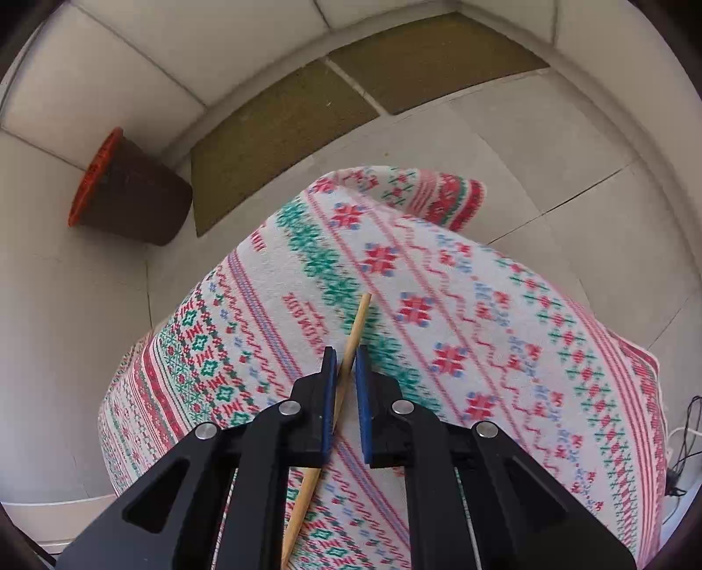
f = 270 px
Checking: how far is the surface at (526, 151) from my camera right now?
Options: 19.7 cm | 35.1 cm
35.1 cm
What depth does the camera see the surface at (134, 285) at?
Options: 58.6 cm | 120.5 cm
58.6 cm
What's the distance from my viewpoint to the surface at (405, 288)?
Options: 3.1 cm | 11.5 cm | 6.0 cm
11.5 cm
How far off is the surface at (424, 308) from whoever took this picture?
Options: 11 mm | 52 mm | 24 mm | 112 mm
112 mm
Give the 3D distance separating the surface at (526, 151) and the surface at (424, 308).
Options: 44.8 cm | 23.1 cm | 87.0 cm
44.8 cm
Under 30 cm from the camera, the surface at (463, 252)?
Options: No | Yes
Yes
